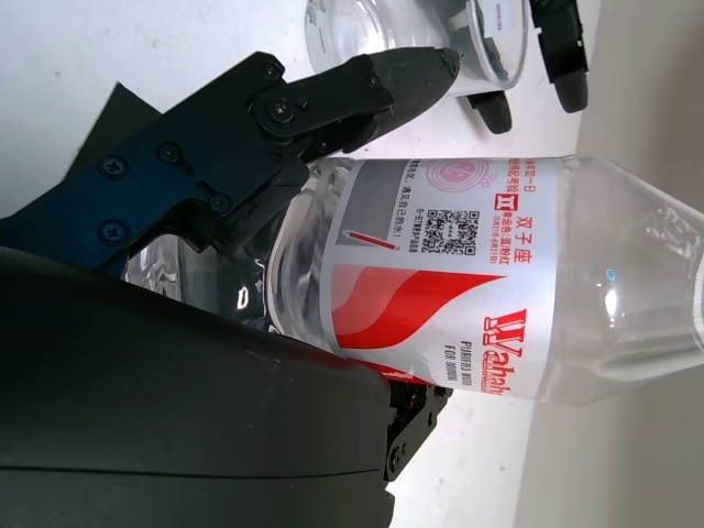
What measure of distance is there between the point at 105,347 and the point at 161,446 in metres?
0.01

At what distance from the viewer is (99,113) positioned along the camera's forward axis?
0.14 metres

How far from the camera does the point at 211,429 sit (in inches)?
2.38

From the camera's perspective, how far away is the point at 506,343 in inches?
3.33

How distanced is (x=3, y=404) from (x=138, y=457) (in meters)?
0.02

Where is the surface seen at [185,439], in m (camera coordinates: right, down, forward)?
(-0.024, 0.023, 0.057)

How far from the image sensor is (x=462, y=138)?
0.37 m

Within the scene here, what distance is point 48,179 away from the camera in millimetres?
133

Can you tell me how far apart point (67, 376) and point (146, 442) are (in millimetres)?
13

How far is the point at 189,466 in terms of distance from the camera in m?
0.06

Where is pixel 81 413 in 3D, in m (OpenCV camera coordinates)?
(-0.032, 0.017, 0.049)

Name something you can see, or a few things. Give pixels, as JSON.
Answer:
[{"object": "cup", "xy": [413, 40]}]

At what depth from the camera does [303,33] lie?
21.3 cm

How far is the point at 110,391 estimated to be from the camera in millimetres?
51
